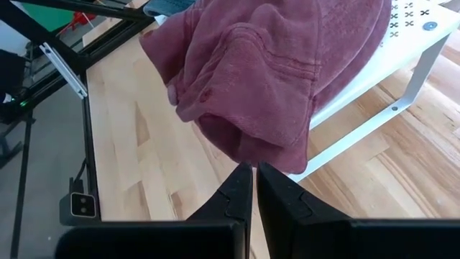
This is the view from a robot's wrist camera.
Relative to where the gripper currently aims, the cloth at 256,58 lies 0.1 inches to the right and 1.9 inches up.
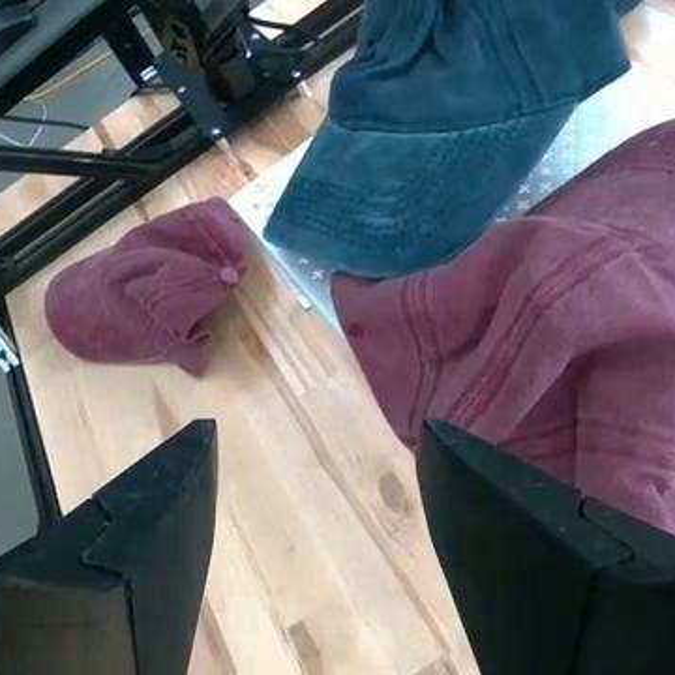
Relative to where the gripper currently aims, the blue hat at 464,83 lies 3.5 inches to the right and 2.7 inches up.
